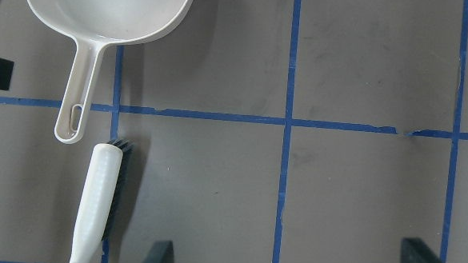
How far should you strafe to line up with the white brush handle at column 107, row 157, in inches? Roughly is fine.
8 inches to the left.
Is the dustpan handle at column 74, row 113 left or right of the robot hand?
Left.
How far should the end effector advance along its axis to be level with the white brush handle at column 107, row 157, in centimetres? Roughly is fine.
About 31 centimetres.
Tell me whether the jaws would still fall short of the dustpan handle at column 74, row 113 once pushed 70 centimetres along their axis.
No.
